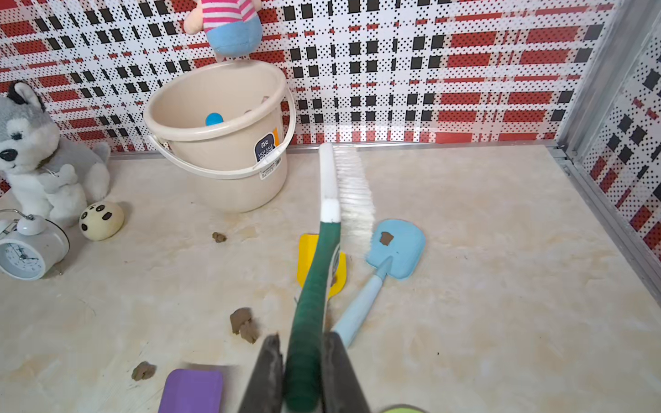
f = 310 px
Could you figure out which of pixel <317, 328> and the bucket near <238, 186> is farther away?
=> Looks like the bucket near <238, 186>.
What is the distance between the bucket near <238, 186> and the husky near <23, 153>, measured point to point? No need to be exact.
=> I get 13 inches.
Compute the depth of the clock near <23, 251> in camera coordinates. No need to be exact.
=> Estimated at 16 inches.
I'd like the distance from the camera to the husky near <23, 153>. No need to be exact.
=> About 17 inches.
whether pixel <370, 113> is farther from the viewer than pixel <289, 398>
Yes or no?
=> yes
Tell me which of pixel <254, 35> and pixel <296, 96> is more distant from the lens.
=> Pixel <296, 96> is farther.
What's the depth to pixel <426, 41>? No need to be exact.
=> 21 inches or so.
